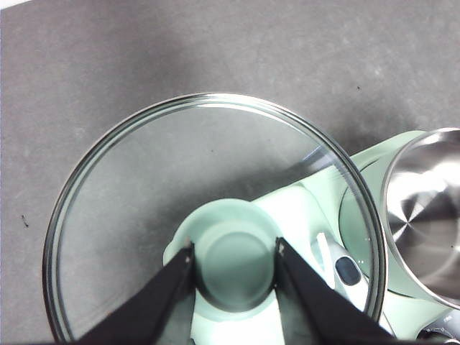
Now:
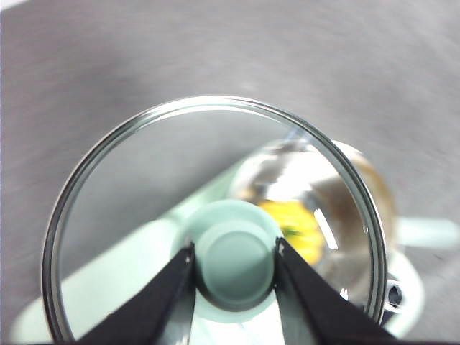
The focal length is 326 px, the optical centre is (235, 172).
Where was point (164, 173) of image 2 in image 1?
[283, 143]
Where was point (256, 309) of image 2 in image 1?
moved
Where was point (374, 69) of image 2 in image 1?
out of view
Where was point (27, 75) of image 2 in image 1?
[171, 26]
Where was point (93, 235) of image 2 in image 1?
[211, 187]
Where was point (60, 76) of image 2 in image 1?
[201, 33]
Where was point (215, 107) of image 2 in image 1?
moved
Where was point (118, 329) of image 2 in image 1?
on the gripper
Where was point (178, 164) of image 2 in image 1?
[297, 136]
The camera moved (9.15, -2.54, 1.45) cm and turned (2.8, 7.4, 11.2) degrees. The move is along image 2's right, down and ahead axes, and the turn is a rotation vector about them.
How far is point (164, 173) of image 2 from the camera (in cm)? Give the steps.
Same point in image 1: (283, 143)
Lens distortion: small
Without the rotation = (283, 143) rotated by (-2.8, -7.4, -11.2) degrees = (236, 155)
Parallax in x = 236 − 164 = 72 px
Pixels from centre = 236 − 235 = 1 px
Depth = (focal length × move right − pixels from centre × move ahead) / parallax = (326 × 9.15 − 1 × 1.45) / 72 = (2982.9 − 1.45) / 72 = 2981.45 / 72 = 41.4 cm
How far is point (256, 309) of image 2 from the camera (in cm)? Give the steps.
Same point in image 1: it moved, so can't triangulate
Estimated depth ≈ 10.9 cm
